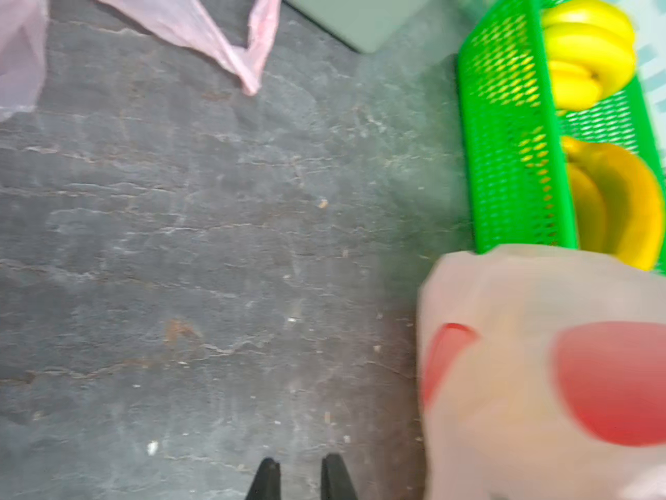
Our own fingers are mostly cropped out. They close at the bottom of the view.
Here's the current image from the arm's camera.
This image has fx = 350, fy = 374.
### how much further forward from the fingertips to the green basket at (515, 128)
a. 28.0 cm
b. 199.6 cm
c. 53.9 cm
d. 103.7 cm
a

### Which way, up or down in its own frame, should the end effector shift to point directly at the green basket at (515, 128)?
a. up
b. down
a

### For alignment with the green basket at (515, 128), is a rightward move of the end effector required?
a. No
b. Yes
b

